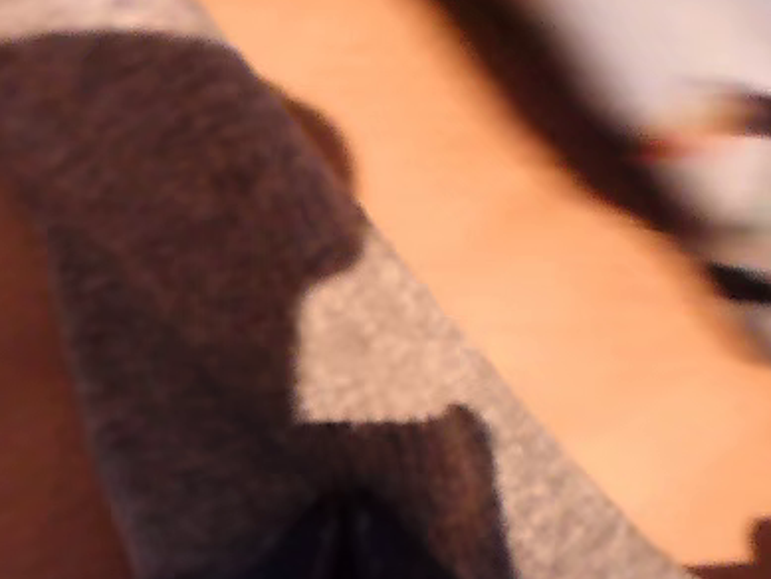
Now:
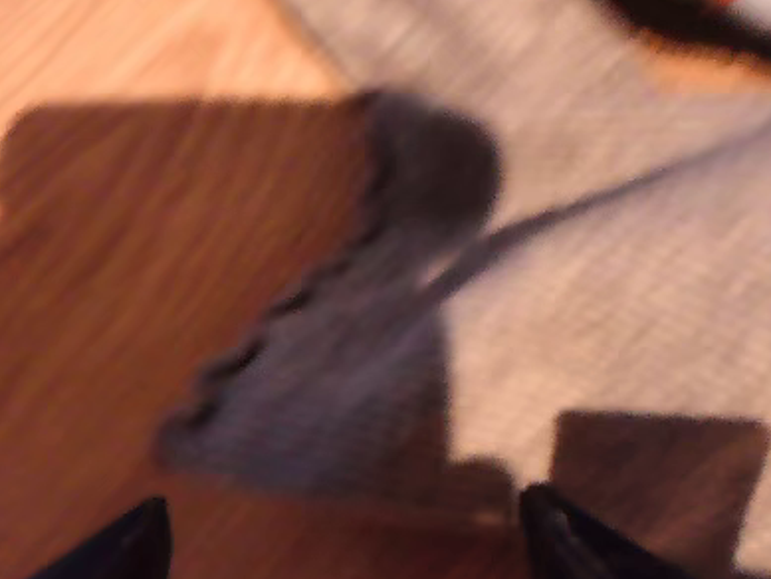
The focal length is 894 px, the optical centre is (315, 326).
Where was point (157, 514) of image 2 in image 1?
on the gripper
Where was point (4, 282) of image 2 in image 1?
out of view
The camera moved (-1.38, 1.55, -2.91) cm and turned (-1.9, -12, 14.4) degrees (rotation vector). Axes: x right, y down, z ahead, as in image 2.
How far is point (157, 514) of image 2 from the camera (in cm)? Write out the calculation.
In image 1: it moves with the camera, so can't triangulate
Depth ≈ 12.6 cm
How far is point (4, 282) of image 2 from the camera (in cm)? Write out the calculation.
In image 1: out of view, so can't triangulate
Depth ≈ 17.9 cm
